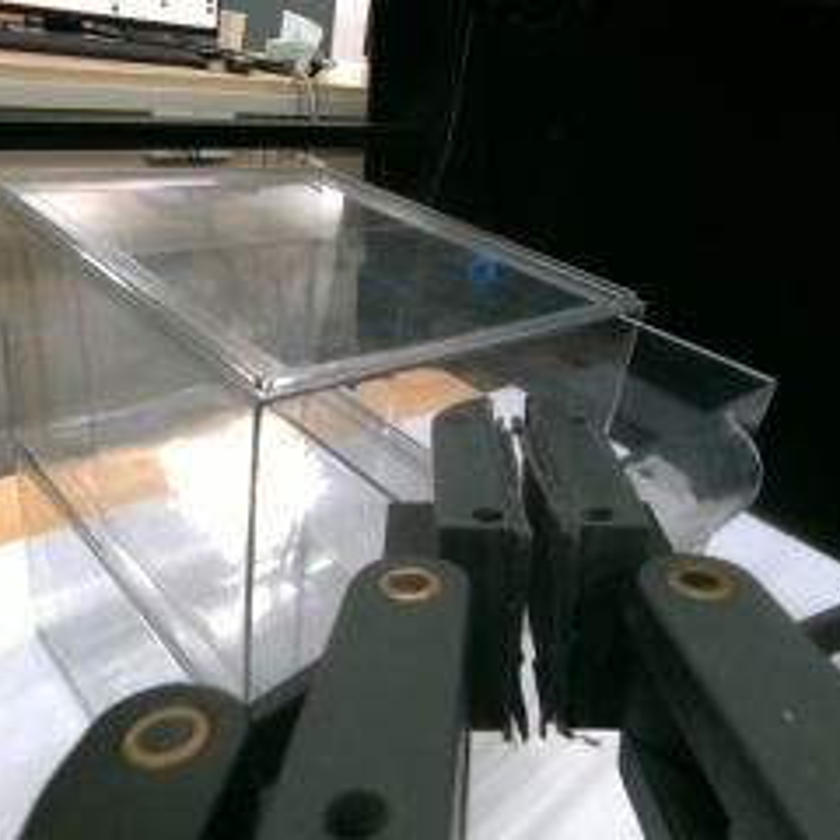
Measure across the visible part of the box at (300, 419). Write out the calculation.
Real span ≈ 28.1 cm
Endpoints: (14, 445), (767, 378)
Span in pixels = √((767 − 14)² + (445 − 378)²) = 756 px
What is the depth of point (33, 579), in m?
0.352
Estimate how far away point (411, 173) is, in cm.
141.1
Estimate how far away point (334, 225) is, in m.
0.303
